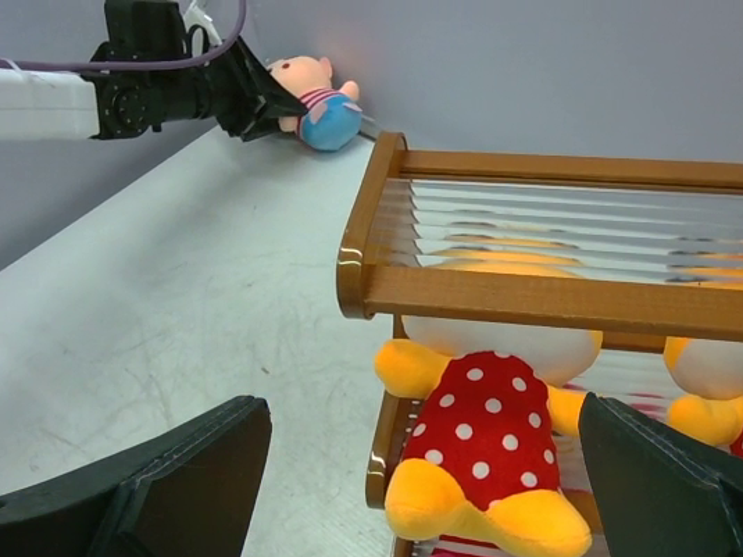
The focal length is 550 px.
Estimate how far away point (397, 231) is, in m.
0.25
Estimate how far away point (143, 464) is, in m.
0.09
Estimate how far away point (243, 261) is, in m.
0.66
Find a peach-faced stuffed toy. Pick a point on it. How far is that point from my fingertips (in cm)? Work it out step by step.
Where the fingertips would meet: at (414, 400), depth ≈ 14.9 cm
Peach-faced stuffed toy: at (331, 124), depth ≈ 73.5 cm
Forward = object depth − fingertip depth = 73.5 − 14.9 = 58.6 cm
Right of the fingertips ≈ -12.3 cm
Down from the fingertips ≈ -29.8 cm
Distance = √(forward² + right² + down²) = √(58.6² + (-12.3)² + (-29.8)²) = 66.9 cm
